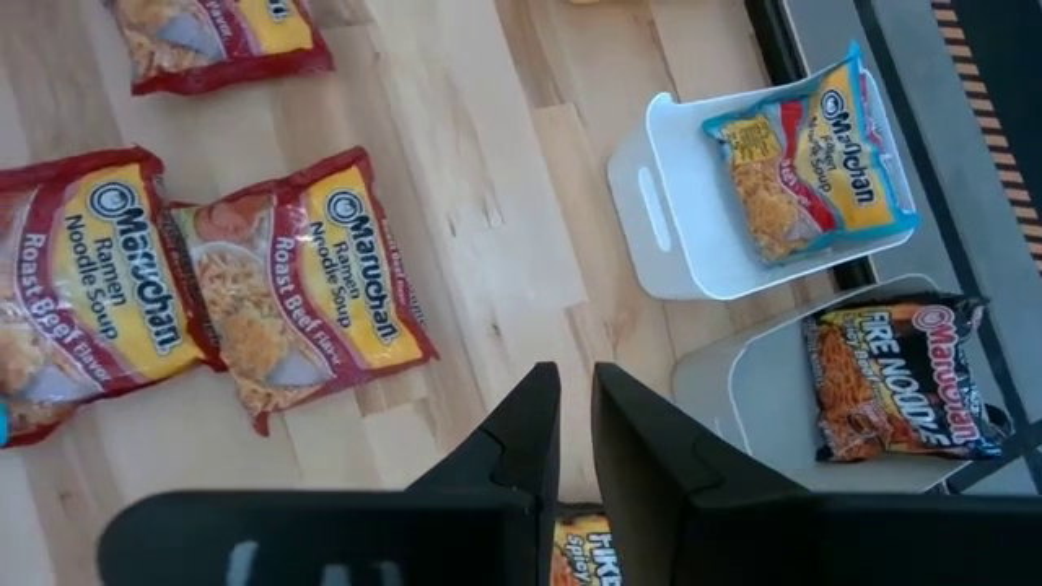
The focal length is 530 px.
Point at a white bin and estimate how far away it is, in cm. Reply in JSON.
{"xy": [676, 261], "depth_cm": 34.1}
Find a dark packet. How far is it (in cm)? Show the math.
Pixel: (904, 383)
Opposite edges: (896, 297), (915, 454)
Span in the image = √((915 − 896)² + (454 − 297)²) = 158 px
Real span ≈ 11.3 cm
Depth = focal length × real span / span in the image = 530 × 11.3 / 158 = 37.9 cm
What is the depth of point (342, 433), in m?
0.33
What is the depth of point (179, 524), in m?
0.03
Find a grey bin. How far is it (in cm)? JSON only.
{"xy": [757, 391], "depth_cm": 41.5}
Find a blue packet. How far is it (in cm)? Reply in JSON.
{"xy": [806, 155], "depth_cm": 38.4}
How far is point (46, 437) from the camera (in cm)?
27.9
